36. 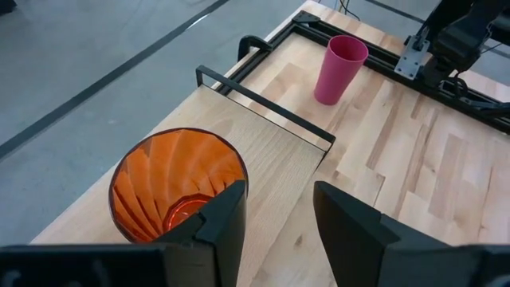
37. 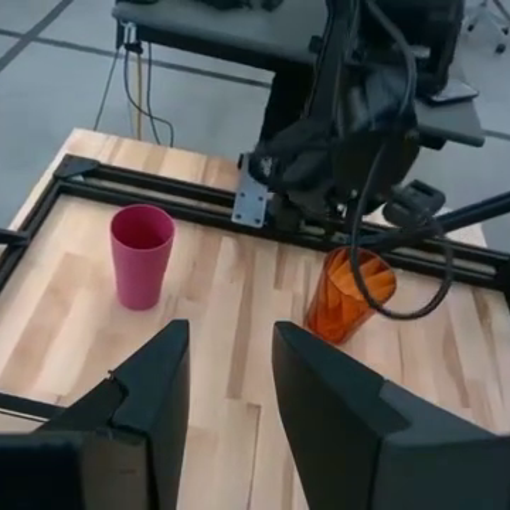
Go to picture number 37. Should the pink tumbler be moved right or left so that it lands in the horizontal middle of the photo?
right
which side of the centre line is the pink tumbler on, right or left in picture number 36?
right
